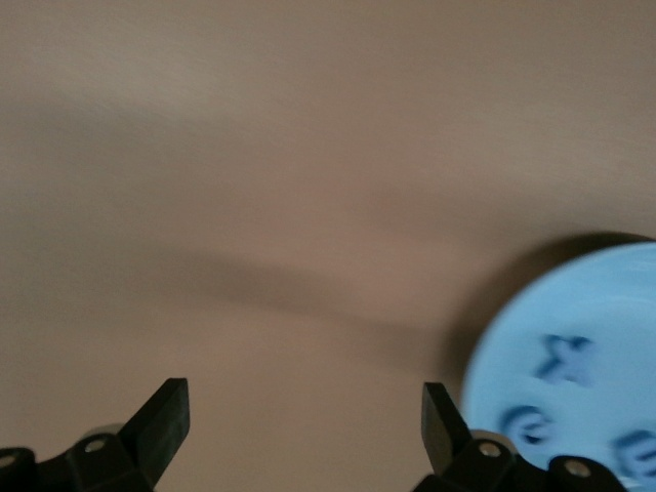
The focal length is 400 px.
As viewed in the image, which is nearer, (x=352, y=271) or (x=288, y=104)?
(x=288, y=104)

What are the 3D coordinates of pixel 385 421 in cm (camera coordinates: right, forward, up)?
(3.8, 27.7, -12.0)

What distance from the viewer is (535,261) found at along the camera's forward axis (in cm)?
24.6

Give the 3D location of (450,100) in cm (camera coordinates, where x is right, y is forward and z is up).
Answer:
(6.9, 22.8, 8.6)

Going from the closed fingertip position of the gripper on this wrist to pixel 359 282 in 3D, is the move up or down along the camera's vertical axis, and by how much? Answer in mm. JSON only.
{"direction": "up", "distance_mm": 42}

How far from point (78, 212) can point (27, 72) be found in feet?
0.285

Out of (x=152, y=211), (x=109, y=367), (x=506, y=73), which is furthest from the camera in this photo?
(x=109, y=367)

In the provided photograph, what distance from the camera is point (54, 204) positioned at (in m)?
0.255

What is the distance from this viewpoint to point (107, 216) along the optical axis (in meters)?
0.255

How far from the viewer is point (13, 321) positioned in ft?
0.904

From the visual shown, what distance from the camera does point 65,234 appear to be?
259mm

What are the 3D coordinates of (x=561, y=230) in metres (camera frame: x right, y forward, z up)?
(0.140, 0.240, 0.012)

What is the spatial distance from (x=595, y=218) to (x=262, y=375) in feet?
0.770

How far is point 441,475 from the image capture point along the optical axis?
0.089 metres

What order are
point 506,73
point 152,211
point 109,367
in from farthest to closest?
point 109,367 > point 152,211 > point 506,73

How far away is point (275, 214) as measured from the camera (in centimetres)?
24.8

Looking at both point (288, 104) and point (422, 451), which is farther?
point (422, 451)

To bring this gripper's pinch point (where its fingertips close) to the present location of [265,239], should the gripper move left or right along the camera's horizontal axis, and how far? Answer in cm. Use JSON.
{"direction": "left", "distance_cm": 3.1}

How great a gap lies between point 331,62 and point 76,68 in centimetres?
15.3

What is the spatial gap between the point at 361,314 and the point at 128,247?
15.8 cm

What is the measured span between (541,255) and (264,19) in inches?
8.50

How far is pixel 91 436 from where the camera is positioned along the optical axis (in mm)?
107

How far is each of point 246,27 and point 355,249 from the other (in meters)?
0.144

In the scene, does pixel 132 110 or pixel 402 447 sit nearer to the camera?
pixel 132 110

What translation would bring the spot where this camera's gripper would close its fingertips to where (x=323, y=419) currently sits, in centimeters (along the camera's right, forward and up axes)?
(0.5, 11.5, -5.7)

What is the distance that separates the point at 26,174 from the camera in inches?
9.90

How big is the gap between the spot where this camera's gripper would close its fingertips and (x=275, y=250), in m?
0.112
